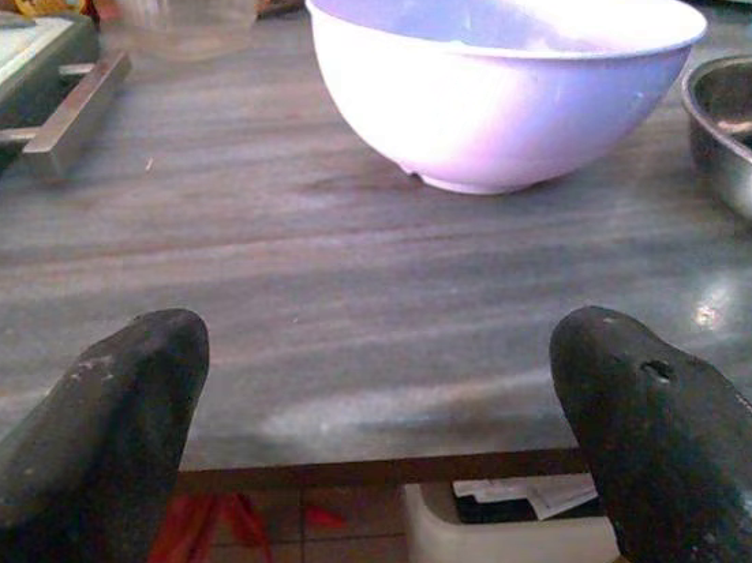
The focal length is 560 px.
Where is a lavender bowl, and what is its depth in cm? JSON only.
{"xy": [492, 87], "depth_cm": 15.9}
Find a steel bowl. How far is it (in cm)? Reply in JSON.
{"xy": [730, 94], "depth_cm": 22.0}
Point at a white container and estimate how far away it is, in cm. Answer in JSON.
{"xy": [452, 554], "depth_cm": 68.5}
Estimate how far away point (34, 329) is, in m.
0.157
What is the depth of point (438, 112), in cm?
17.1
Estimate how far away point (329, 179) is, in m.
0.227
